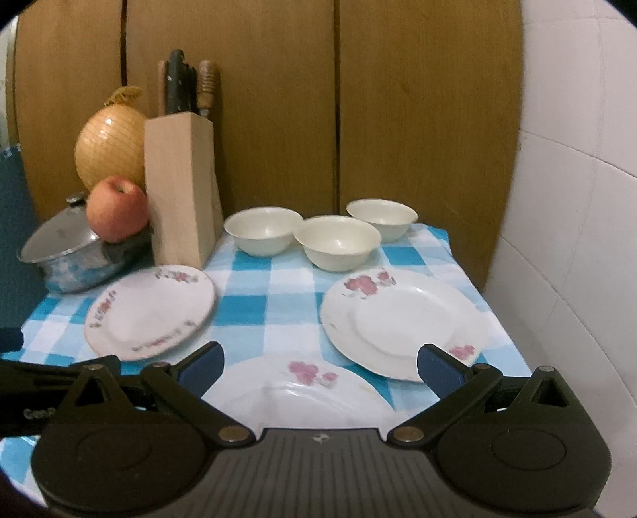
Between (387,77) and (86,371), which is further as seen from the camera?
(387,77)

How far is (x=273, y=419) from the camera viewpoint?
8.54 inches

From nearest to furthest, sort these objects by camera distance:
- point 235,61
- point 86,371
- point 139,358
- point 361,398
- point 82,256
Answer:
point 86,371
point 361,398
point 139,358
point 82,256
point 235,61

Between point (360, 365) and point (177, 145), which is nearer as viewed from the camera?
point (360, 365)

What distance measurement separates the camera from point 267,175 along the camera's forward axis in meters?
0.497

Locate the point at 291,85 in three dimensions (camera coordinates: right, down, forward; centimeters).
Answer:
(-4.8, -31.3, 41.4)

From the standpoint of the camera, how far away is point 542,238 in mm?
445

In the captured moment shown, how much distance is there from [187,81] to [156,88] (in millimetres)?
93

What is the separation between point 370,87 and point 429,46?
14.0 cm

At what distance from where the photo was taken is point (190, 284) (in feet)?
1.165

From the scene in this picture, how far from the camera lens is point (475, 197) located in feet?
1.730

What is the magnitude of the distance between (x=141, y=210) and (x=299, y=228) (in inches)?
8.51

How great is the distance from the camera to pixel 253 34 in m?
0.358

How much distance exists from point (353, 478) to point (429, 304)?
1.035ft

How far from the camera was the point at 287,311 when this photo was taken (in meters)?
0.330

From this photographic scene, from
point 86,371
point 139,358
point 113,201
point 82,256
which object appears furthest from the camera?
point 82,256

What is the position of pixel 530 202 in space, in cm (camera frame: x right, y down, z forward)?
(41.3, -14.7, 46.9)

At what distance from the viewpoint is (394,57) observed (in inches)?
15.23

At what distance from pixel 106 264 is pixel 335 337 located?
1.080 feet

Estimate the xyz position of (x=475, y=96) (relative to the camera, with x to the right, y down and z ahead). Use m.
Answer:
(0.283, -0.330, 0.419)

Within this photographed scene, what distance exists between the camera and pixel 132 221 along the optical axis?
0.305 metres

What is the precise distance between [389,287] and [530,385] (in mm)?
294

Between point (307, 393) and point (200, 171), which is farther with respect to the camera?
point (200, 171)
